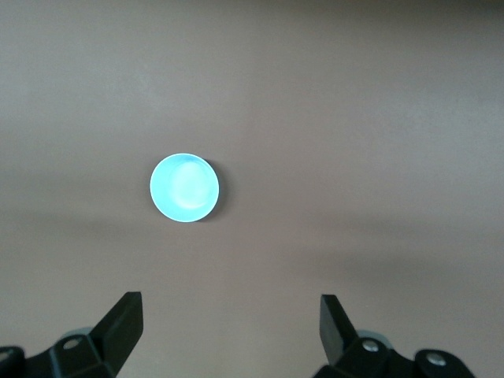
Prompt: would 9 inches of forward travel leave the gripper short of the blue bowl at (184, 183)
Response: yep

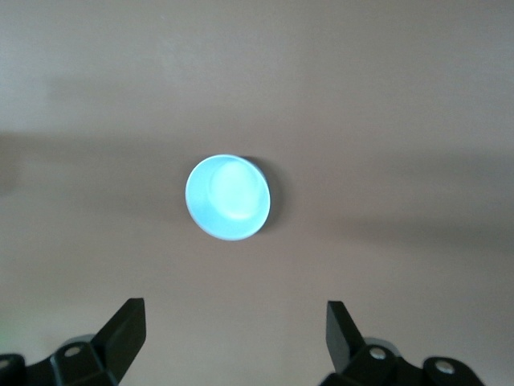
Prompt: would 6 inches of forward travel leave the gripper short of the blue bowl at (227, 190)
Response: yep

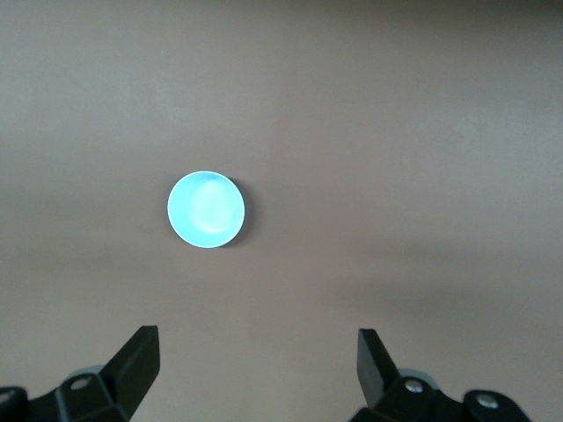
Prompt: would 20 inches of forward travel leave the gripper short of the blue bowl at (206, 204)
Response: nope

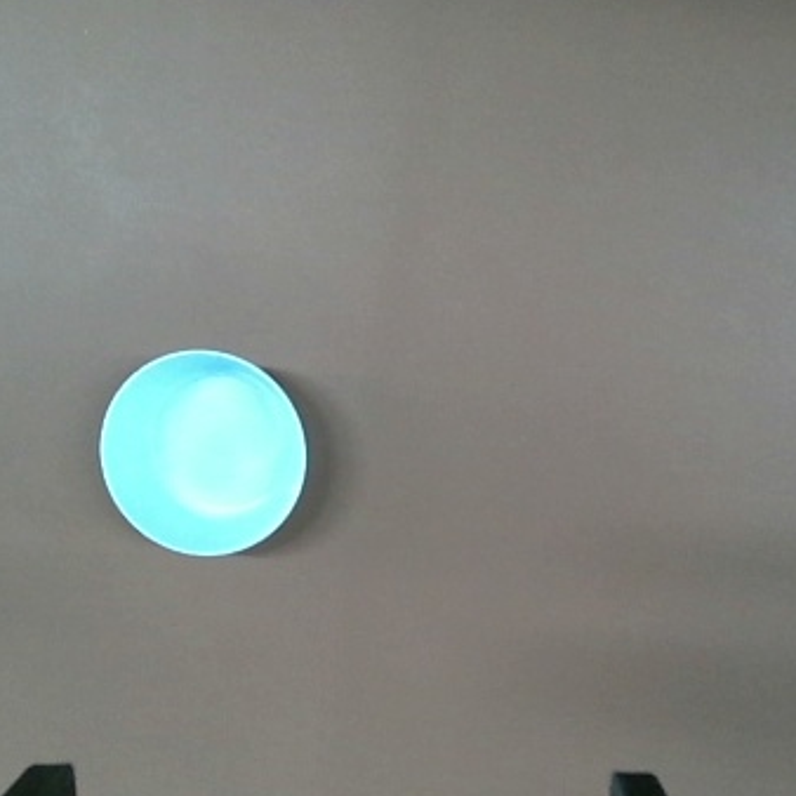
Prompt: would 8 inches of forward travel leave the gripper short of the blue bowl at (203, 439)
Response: yep

